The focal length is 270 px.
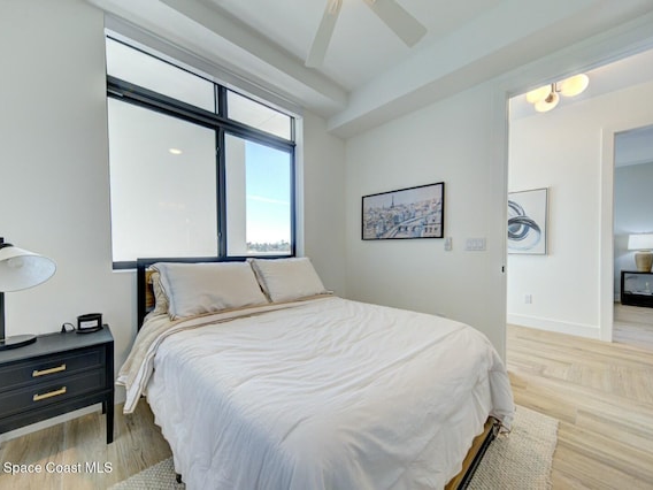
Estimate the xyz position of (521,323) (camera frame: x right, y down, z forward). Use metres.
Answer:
(2.80, 1.13, 3.92)

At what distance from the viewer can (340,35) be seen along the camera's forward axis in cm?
235

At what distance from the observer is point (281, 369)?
110cm

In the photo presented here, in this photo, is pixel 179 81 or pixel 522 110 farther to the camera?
pixel 522 110

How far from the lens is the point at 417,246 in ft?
9.96

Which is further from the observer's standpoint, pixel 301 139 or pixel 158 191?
pixel 301 139

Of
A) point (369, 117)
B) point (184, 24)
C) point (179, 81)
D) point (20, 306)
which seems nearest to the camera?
point (20, 306)

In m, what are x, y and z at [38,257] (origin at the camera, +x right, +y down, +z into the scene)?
(-1.57, 0.07, 1.45)

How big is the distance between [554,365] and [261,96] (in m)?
4.00

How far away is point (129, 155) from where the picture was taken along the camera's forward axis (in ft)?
7.03

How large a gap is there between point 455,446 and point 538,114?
172 inches

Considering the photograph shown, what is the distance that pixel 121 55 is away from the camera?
2.10 metres

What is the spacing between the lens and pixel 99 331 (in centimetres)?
174

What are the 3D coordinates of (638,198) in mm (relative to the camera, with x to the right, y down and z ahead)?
(6014, -897, 5263)

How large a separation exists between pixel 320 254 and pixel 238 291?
1.55m

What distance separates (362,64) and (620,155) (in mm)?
5554

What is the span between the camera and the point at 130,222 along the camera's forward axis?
7.03ft

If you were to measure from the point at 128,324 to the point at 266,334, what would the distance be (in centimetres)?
125

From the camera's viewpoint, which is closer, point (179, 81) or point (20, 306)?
point (20, 306)

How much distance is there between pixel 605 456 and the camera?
5.01 ft

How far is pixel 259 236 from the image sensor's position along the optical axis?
120 inches

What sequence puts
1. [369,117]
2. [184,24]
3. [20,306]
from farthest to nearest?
[369,117] → [184,24] → [20,306]

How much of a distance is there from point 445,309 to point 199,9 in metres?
3.34
